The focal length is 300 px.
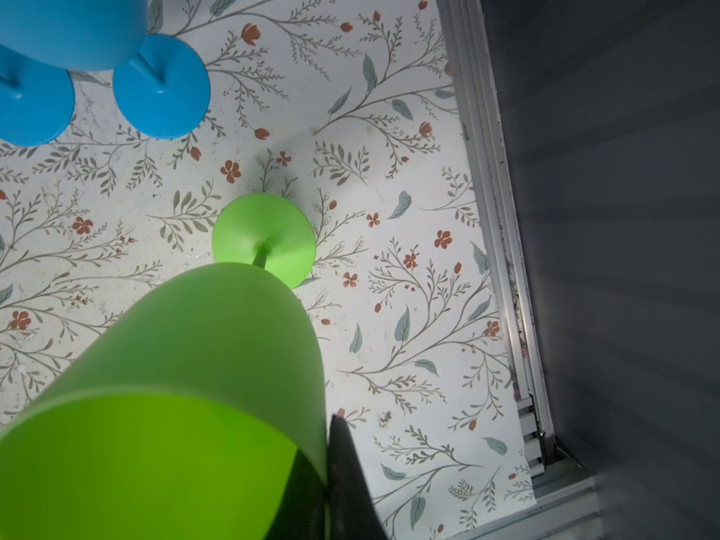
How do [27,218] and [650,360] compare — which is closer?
[27,218]

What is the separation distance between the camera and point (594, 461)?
35.0 cm

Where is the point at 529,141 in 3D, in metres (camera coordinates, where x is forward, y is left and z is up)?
(0.312, -0.162, 0.117)

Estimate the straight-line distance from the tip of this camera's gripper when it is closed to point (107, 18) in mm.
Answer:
177

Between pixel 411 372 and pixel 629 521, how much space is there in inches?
9.88

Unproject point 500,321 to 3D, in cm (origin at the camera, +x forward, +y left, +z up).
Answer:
(31.1, -13.3, -4.6)

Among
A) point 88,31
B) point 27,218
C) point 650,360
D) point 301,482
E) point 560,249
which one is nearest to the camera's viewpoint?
point 301,482

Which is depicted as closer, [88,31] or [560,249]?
[88,31]

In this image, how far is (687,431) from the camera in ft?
0.828

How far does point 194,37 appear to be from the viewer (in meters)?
0.228

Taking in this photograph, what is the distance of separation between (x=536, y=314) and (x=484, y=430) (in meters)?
0.138

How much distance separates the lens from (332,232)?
26.8 centimetres

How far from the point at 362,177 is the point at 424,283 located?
0.108 meters

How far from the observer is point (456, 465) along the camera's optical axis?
318 millimetres

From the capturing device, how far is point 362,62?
0.846 feet

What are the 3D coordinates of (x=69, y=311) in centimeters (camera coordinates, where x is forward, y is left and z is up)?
(22.8, 24.4, -3.3)

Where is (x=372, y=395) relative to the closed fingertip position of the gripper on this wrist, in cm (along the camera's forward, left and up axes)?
(19.8, -2.2, -6.3)

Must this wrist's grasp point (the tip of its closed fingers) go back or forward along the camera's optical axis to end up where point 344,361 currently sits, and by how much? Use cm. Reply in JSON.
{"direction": "forward", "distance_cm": 18.9}

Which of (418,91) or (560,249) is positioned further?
(560,249)

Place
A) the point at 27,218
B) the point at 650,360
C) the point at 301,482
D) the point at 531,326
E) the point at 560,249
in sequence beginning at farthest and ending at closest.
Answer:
1. the point at 531,326
2. the point at 560,249
3. the point at 650,360
4. the point at 27,218
5. the point at 301,482

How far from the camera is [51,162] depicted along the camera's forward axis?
214 millimetres

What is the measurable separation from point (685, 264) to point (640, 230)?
32 millimetres

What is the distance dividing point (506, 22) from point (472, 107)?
2.92 inches

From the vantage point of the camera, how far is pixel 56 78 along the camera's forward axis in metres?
0.207

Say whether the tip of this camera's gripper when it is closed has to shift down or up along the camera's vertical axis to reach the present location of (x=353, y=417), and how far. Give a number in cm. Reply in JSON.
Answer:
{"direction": "down", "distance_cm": 8.2}

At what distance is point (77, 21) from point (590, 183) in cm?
33.8

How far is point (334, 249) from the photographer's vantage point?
0.270m
